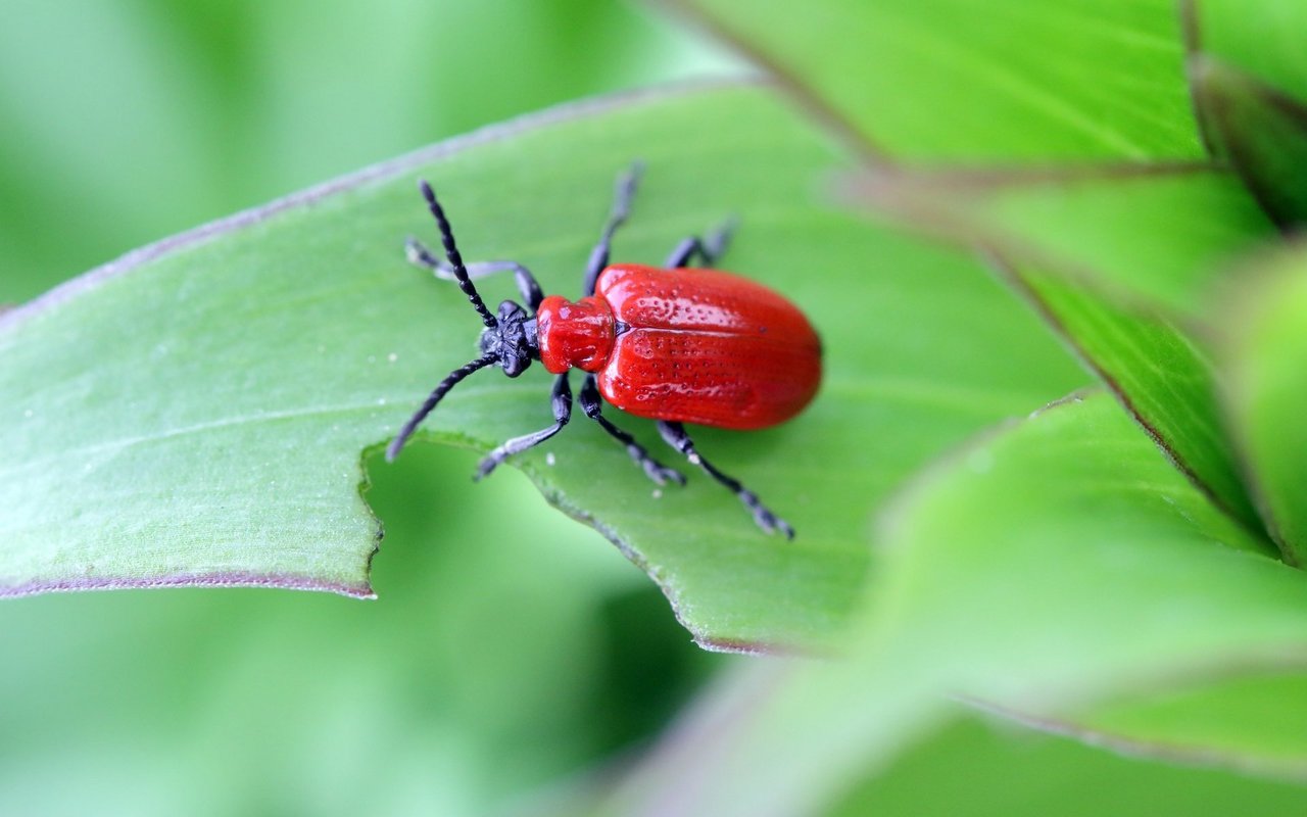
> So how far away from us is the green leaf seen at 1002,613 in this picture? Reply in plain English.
Relative to the camera, the green leaf seen at 1002,613 sits at a depth of 1.1 in.
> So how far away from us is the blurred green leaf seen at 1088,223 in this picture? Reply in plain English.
Relative to the camera, the blurred green leaf seen at 1088,223 sits at a depth of 1.1 in.
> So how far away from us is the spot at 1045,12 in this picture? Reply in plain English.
Relative to the camera, the spot at 1045,12 sits at a depth of 1.4 in.
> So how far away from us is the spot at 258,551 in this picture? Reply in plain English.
Relative to the camera, the spot at 258,551 sits at a depth of 1.7 in.
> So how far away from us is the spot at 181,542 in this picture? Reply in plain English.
Relative to the camera, the spot at 181,542 sits at a depth of 1.6 in.
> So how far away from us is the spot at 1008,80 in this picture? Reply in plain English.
Relative to the camera, the spot at 1008,80 sits at a depth of 1.4 in.
